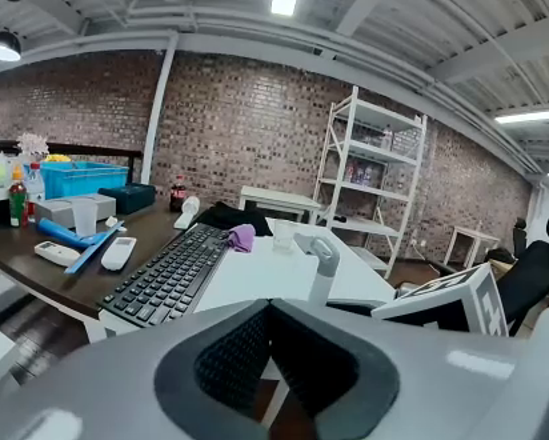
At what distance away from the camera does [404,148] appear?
250.9 cm

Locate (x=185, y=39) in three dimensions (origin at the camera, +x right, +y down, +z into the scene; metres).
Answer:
(-1.089, -2.238, 1.799)

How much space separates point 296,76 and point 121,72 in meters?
2.300

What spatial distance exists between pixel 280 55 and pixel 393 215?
268.3 cm

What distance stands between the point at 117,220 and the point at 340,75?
282.6cm

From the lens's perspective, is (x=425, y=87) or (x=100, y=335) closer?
(x=100, y=335)

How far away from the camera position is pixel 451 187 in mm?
2811

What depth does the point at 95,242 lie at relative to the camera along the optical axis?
0.357 meters

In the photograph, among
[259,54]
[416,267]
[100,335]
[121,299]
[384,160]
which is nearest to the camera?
[121,299]

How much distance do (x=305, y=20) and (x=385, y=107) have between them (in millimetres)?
1558

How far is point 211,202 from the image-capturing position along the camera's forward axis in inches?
92.59

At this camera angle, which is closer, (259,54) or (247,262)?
(247,262)

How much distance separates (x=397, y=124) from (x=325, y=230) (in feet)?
6.247

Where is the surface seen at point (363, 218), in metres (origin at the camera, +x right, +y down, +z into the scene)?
(1.229, -0.017, 2.675)

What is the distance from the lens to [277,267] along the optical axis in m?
0.511

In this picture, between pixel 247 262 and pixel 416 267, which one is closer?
pixel 247 262

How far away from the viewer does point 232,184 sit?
7.691 feet

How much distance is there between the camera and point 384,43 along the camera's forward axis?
6.103ft

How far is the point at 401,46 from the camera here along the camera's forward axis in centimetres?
180.3

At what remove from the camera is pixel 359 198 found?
260.6cm

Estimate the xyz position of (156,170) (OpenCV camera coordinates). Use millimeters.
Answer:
(-1432, -594, 2164)

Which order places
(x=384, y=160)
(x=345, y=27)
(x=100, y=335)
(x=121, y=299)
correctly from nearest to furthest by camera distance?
1. (x=121, y=299)
2. (x=100, y=335)
3. (x=345, y=27)
4. (x=384, y=160)

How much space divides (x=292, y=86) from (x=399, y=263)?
2.983 meters
